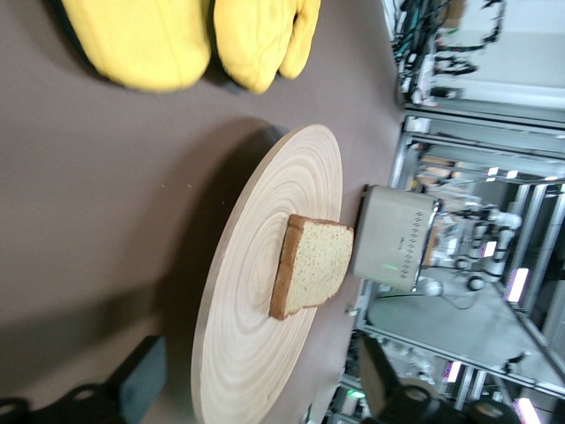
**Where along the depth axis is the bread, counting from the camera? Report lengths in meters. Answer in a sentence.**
The distance from the camera to the bread is 0.40 meters.

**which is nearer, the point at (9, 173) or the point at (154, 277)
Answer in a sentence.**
Of the two, the point at (9, 173) and the point at (154, 277), the one nearest the camera is the point at (9, 173).

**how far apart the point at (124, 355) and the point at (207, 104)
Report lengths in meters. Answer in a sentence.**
Between the point at (124, 355) and the point at (207, 104), the distance is 0.16 meters.

